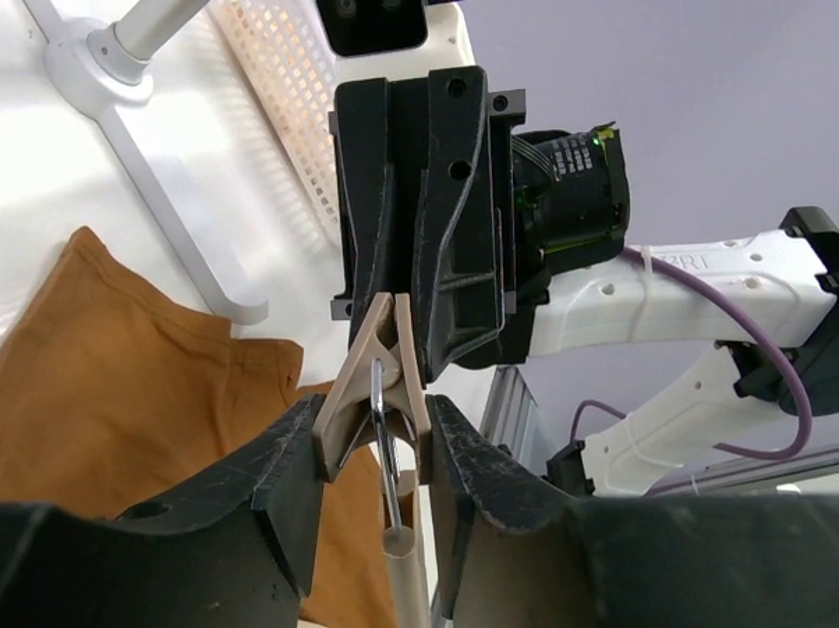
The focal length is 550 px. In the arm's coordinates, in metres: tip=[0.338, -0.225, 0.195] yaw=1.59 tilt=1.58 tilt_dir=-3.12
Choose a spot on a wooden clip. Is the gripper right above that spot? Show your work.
Wooden clip: at (351, 385)
Where the gripper would land: (41, 541)
Offset right in the picture ≈ -0.017 m, ignoring height (the point only appears right of the landing spot because of the viewpoint)
Offset up in the picture ≈ -0.008 m, ignoring height (the point only appears above the landing spot because of the viewpoint)
Picture right, in the arm's axes = (cos(yaw), sin(yaw)) = (cos(1.59), sin(1.59)) = (-0.019, 1.000)
Picture up, in the arm's axes = (-sin(yaw), cos(yaw)) = (-1.000, -0.019)
Move = offset right * picture right + offset up * picture up = -0.017 * (-0.019, 1.000) + (-0.008) * (-1.000, -0.019) = (0.008, -0.017) m
Goal = tip + move = (0.338, -0.225) + (0.008, -0.017) = (0.346, -0.242) m
Length of the move = sqrt(0.008^2 + (-0.017)^2) = 0.019 m
Lined up (within 0.02 m)? 0.019 < 0.02, so yes
